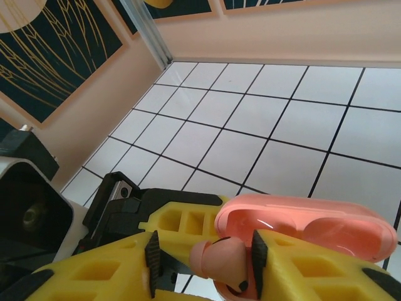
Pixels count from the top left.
How far left/right must the TCP travel to sit in line with the pink case near (307, 229)? In centimeters, please. Number only. Use signs: + is right.
=> 3.5
